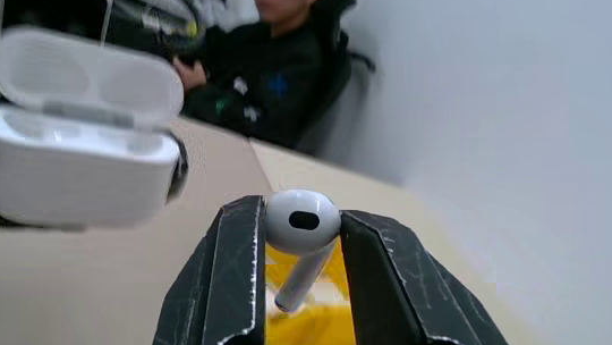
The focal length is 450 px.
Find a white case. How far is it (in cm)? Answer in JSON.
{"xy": [78, 157], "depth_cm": 11.6}
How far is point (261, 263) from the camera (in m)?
0.069
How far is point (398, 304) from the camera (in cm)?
6.5
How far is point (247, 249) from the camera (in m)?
0.072
